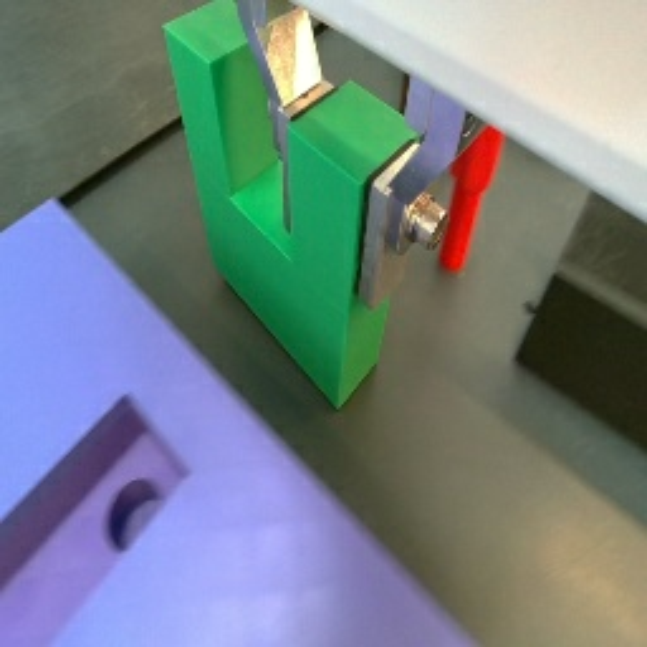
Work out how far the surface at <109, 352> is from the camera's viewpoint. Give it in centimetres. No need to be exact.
14 centimetres.

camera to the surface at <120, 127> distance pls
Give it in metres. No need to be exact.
0.28 metres.

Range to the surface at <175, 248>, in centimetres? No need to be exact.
25 centimetres.

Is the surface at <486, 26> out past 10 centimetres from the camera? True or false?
False.

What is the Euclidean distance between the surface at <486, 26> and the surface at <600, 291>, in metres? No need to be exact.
0.13 metres.

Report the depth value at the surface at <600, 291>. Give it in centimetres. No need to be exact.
16 centimetres.

